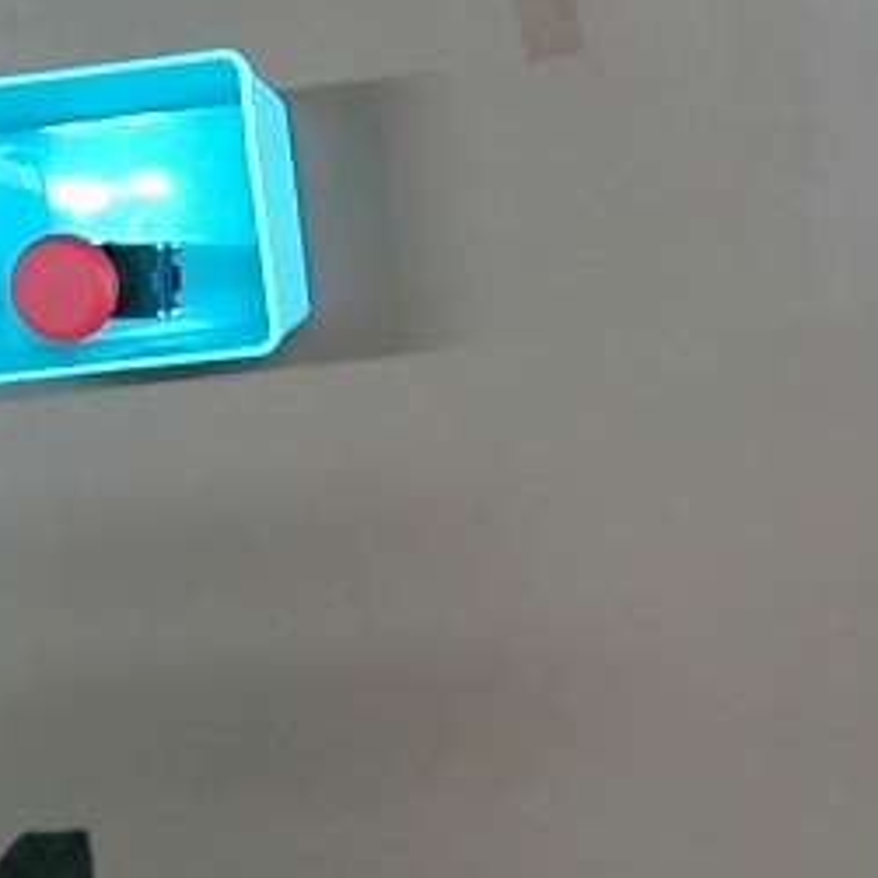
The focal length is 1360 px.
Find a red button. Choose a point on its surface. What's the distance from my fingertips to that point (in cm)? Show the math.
Where the fingertips would meet: at (503, 856), depth ≈ 16.4 cm
Red button: at (61, 278), depth ≈ 46.7 cm
Forward = object depth - fingertip depth = 46.7 - 16.4 = 30.3 cm
Right of the fingertips ≈ -17.2 cm
Down from the fingertips ≈ -8.5 cm
Total distance = sqrt(forward^2 + right^2 + down^2) = sqrt(30.3^2 + (-17.2)^2 + (-8.5)^2) = 35.9 cm
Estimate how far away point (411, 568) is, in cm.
55.3
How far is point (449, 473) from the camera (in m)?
0.55
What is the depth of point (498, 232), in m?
0.54
